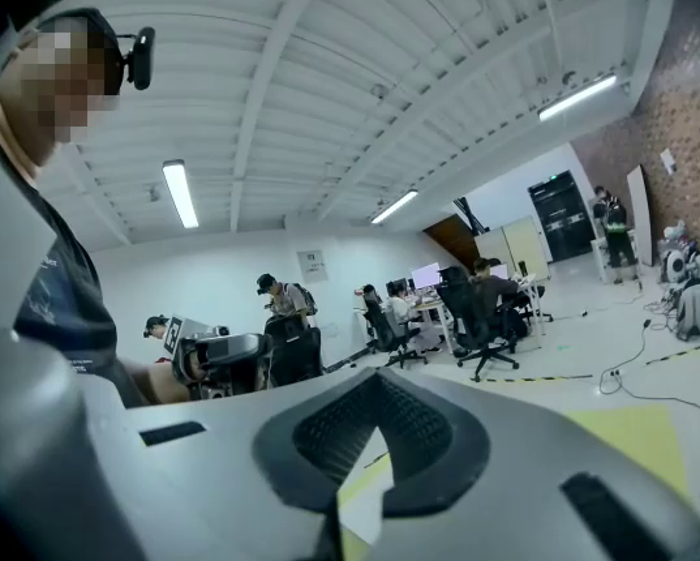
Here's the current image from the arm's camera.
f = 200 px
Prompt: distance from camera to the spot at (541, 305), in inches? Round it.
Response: 95 in.

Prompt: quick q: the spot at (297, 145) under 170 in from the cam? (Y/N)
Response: Y

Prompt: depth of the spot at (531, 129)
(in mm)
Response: The camera is 1806 mm from the spot at (531, 129).

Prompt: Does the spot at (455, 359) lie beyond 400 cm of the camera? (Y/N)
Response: N

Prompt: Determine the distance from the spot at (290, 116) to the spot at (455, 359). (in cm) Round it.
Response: 327 cm

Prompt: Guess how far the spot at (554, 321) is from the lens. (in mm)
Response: Its depth is about 1758 mm.

